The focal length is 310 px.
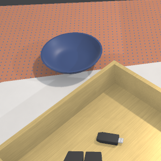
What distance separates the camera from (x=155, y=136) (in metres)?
0.444

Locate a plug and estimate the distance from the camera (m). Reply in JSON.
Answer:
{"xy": [109, 138], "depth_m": 0.441}

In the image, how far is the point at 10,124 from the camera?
0.492m

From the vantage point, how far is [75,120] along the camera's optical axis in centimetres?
48.1

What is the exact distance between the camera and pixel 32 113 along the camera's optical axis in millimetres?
504

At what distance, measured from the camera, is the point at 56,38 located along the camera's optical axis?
596 mm

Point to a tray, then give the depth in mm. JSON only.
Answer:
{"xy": [111, 112], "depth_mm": 484}

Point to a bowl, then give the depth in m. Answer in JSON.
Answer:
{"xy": [71, 53], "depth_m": 0.594}

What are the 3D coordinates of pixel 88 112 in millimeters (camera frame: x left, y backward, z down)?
(-12, -489, 50)

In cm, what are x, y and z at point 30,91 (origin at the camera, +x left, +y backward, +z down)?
(8.6, -53.9, 1.9)

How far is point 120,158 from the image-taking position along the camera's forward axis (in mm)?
426

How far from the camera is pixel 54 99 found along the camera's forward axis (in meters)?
0.520

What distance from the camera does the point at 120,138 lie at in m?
0.443
